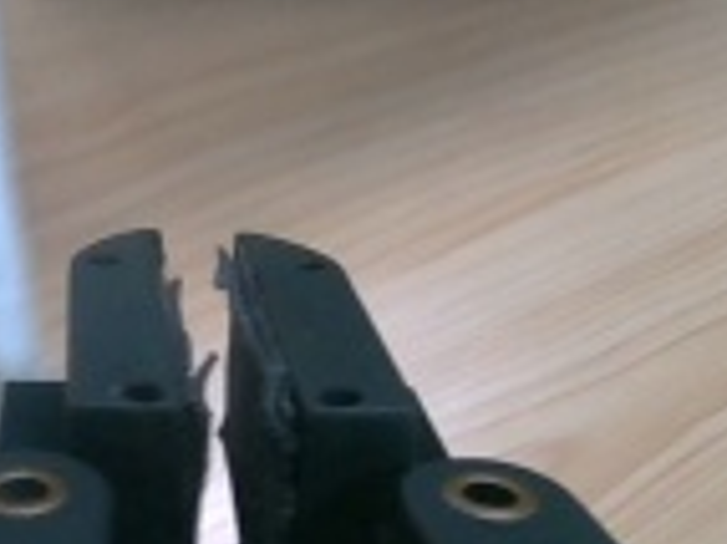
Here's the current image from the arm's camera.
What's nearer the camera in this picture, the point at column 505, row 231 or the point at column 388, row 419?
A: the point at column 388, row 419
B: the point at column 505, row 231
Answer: A
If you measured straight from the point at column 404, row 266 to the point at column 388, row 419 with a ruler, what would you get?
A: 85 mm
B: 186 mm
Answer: B
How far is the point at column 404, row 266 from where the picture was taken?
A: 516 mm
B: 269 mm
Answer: B
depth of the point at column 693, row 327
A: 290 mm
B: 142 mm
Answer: A
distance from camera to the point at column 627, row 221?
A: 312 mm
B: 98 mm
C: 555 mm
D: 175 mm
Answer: A
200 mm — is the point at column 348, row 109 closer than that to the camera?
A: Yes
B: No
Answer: B
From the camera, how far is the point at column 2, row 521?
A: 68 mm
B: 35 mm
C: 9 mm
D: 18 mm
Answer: A
